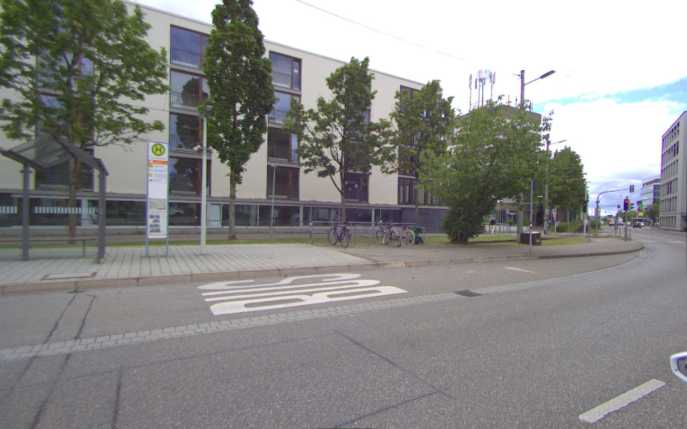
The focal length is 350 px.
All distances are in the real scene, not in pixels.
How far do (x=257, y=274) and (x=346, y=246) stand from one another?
5.65 meters

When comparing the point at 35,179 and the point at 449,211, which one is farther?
the point at 35,179

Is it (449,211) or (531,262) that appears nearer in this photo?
(531,262)

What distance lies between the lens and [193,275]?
300 inches

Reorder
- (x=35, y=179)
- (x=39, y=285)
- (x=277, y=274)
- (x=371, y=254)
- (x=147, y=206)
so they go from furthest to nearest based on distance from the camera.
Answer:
(x=35, y=179) > (x=371, y=254) > (x=147, y=206) > (x=277, y=274) > (x=39, y=285)

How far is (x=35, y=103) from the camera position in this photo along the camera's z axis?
542 inches

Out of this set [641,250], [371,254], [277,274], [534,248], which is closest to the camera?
[277,274]

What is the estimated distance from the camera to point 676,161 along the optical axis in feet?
211

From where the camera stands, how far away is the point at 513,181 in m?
14.5

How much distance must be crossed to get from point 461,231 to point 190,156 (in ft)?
58.0

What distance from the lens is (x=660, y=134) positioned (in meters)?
79.7

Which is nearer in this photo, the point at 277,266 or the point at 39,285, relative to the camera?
the point at 39,285

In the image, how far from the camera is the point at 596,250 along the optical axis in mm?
16821

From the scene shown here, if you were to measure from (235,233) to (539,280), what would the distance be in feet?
54.7

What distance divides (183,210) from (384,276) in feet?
179

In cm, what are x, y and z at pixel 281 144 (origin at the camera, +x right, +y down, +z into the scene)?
(-540, -583, 2948)

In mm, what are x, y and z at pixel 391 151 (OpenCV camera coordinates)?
(3439, -4795, 26799)

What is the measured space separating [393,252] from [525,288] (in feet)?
15.4

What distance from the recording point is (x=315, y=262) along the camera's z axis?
30.6 feet

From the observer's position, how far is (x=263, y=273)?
27.5 ft

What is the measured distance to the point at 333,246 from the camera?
13151 mm

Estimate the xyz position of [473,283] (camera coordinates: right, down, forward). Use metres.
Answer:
(3.02, 1.51, 8.31)

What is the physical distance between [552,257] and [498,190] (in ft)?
17.8
